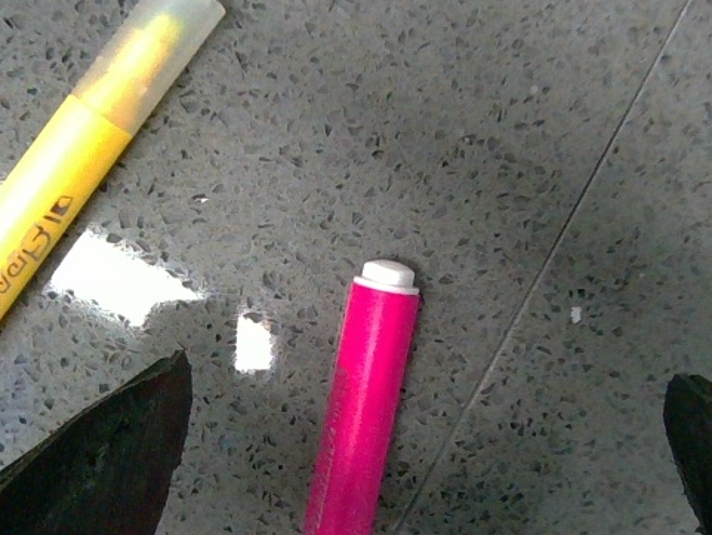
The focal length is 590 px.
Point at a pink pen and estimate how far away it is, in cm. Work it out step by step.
Position in the image: (384, 294)
Opposite edges: (325, 427), (389, 441)
Span in pixels = sqrt((389 - 325)**2 + (441 - 427)**2) = 66 px
Actual span ~ 1.4 cm
Distance = focal length * actual span / span in pixels = 590 * 1.4 / 66 = 12.5 cm
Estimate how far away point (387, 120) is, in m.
0.137
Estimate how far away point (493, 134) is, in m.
0.141
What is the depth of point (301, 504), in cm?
13.6
